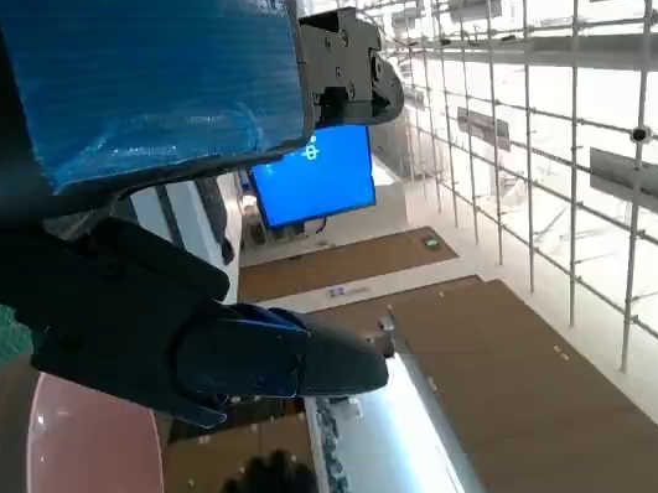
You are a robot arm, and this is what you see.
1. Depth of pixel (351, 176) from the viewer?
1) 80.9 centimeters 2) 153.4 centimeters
2
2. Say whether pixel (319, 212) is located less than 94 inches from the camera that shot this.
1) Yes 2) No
1
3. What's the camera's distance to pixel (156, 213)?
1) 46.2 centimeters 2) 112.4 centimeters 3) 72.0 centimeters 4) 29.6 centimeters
2
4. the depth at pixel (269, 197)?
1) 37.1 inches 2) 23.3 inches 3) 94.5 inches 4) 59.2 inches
4
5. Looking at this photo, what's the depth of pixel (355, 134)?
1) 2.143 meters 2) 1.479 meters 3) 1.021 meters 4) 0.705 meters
2
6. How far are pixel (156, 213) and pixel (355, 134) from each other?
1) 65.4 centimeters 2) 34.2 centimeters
1
